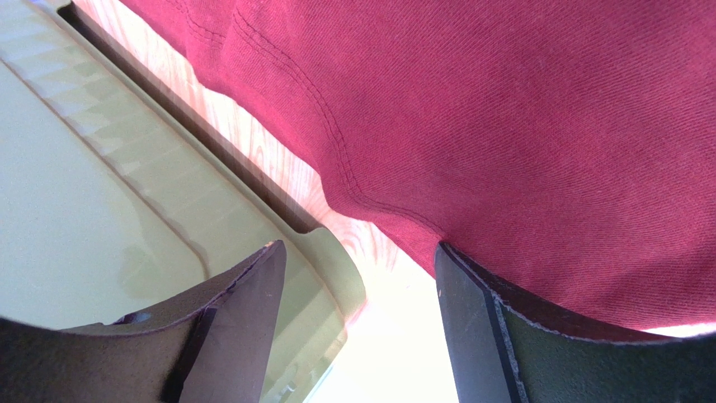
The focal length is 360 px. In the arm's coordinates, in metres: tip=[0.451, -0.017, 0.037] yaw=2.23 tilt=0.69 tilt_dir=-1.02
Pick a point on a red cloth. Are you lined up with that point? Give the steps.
Red cloth: at (498, 123)
Where the gripper would land if lowered straight down: (384, 228)
Gap right in the picture ≈ 0.032 m
Gap up in the picture ≈ 0.066 m
Picture right, in the arm's axes = (cos(yaw), sin(yaw)) = (cos(2.23), sin(2.23)) = (-0.612, 0.790)
Picture up, in the arm's axes = (-sin(yaw), cos(yaw)) = (-0.790, -0.612)
Move = gap right × picture right + gap up × picture up = 0.032 × (-0.612, 0.790) + 0.066 × (-0.790, -0.612) = (-0.072, -0.015) m
Target = tip + move = (0.451, -0.017) + (-0.072, -0.015) = (0.379, -0.032) m
Distance to move = √((-0.072)² + (-0.015)²) = 0.074 m
Lined up (within 0.02 m)? 0.074 ≥ 0.02, so no
